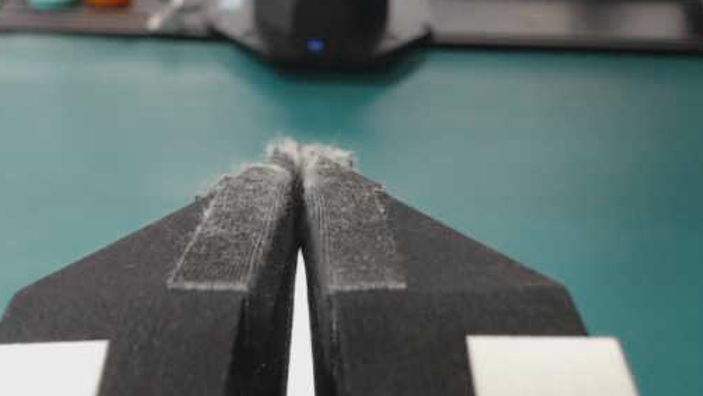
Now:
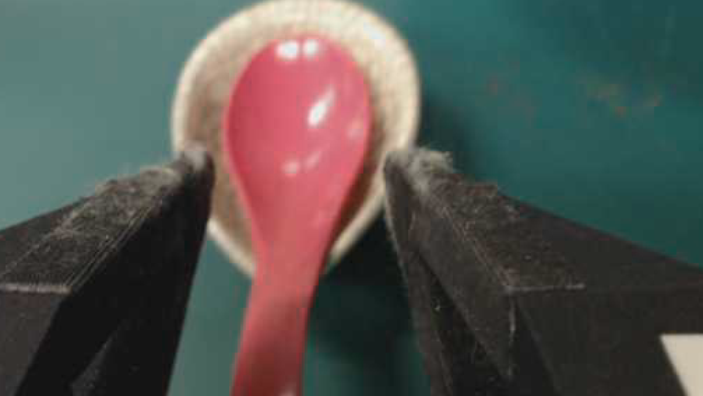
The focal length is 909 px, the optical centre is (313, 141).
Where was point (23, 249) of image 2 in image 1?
on the gripper
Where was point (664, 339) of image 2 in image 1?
on the gripper
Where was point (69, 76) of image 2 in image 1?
out of view
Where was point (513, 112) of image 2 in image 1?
out of view
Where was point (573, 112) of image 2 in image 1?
out of view
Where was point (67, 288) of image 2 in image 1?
on the gripper
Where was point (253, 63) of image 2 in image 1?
out of view
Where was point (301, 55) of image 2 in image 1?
out of view
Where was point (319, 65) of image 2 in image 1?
out of view
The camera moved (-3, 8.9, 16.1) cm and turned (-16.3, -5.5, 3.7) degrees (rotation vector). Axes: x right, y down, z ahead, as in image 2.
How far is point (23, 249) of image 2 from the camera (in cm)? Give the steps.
In image 1: it moves with the camera, so can't triangulate
Estimated depth ~ 10.4 cm
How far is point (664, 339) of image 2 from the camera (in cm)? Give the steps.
In image 1: it moves with the camera, so can't triangulate
Estimated depth ~ 8.1 cm
